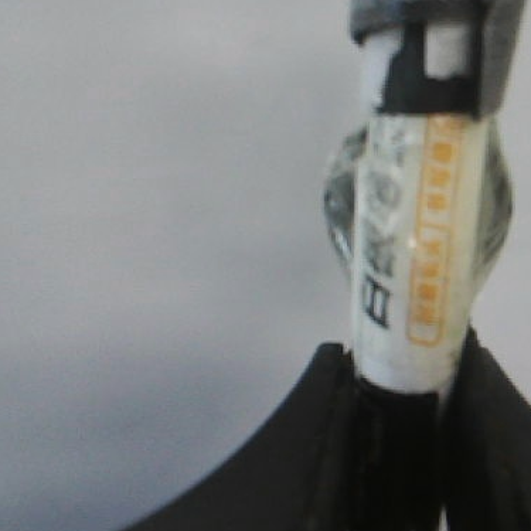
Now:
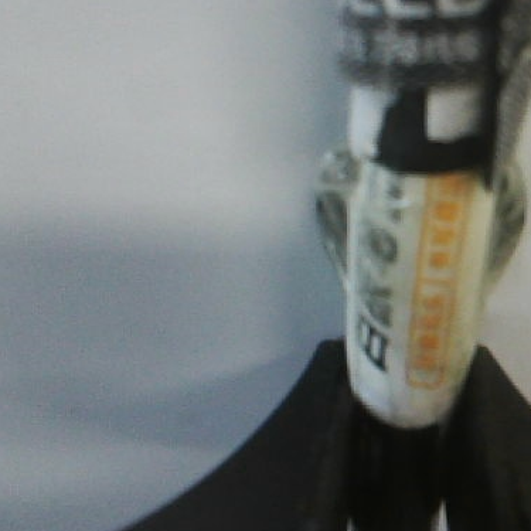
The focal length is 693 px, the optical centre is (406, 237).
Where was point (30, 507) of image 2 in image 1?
[19, 518]
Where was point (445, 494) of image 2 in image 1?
on the gripper
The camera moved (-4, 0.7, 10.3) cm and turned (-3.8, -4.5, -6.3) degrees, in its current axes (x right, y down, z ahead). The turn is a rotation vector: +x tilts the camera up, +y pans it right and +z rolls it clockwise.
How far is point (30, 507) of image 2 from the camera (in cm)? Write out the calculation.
In image 1: (19, 518)
Lens distortion: small
With the camera's turn undone = (19, 518) rotated by (3.8, 4.5, 6.3) degrees = (71, 418)
Parallax in y = 418 - 507 = -89 px
Pixels from centre = 418 - 237 = 181 px
Depth = (focal length · move down - pixels from centre · move ahead) / parallax = (693 · 0.7 - 181 · 10.3) / (-89) = (485.1 - 1864.3) / (-89) = -1379.2 / (-89) = 15.5 cm
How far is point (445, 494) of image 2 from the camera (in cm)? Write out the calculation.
In image 1: it moves with the camera, so can't triangulate
Estimated depth ≈ 10.7 cm
